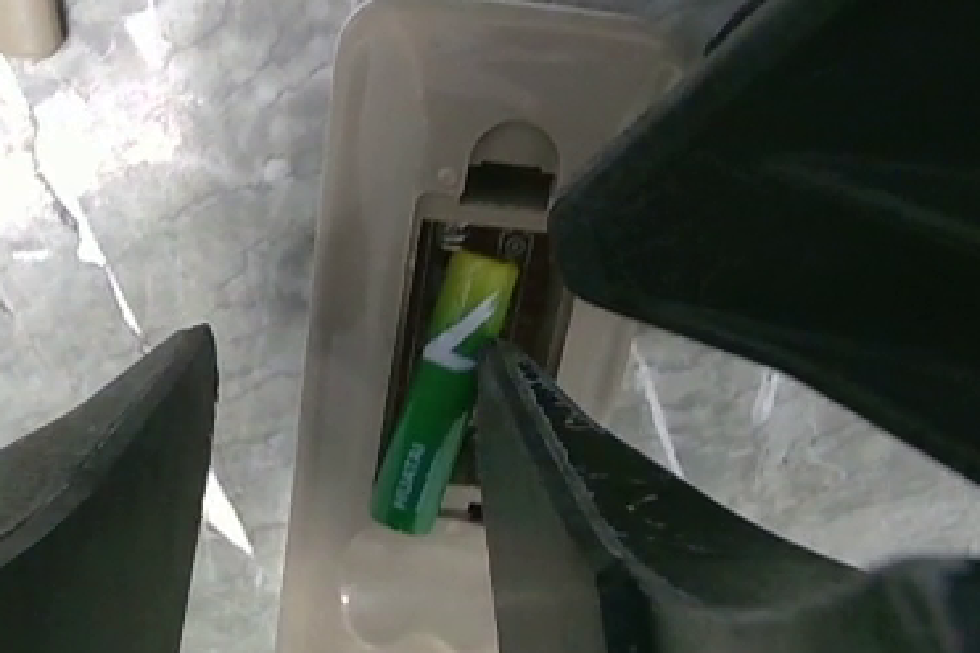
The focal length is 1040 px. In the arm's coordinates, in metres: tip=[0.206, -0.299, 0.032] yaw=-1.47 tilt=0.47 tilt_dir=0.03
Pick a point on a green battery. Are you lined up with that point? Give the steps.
Green battery: pixel (474, 305)
Going straight down, the gripper lands at: (349, 347)
Gap right in the picture ≈ 0.018 m
Gap up in the picture ≈ 0.008 m
Picture right, in the arm's axes = (cos(yaw), sin(yaw)) = (cos(-1.47), sin(-1.47)) = (0.101, -0.995)
Picture up, in the arm's axes = (-sin(yaw), cos(yaw)) = (0.995, 0.101)
Move = gap right · picture right + gap up · picture up = 0.018 · (0.101, -0.995) + 0.008 · (0.995, 0.101) = (0.010, -0.017) m
Goal = tip + move = (0.206, -0.299) + (0.010, -0.017) = (0.216, -0.316) m
Distance to move = √(0.010² + (-0.017)²) = 0.01972 m
Lined up (within 0.02 m)? 0.01972 < 0.02, so yes
